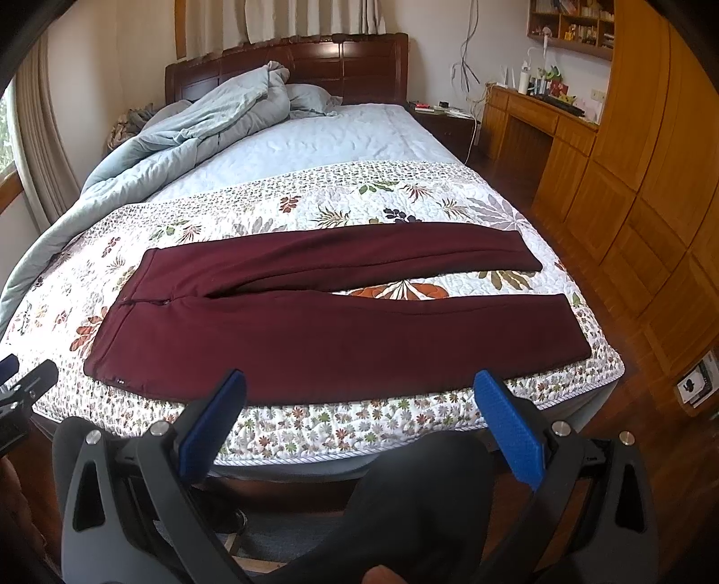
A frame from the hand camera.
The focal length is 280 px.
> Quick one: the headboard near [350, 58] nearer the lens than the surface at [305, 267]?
no
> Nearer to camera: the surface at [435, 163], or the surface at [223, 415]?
surface at [223, 415]
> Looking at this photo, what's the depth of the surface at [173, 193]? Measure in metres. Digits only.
0.792
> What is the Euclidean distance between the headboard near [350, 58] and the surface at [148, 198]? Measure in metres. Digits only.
1.573
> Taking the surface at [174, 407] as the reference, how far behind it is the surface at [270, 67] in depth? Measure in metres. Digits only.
0.865
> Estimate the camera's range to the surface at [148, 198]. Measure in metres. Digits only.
0.781
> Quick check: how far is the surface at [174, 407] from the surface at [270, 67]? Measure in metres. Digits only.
1.797
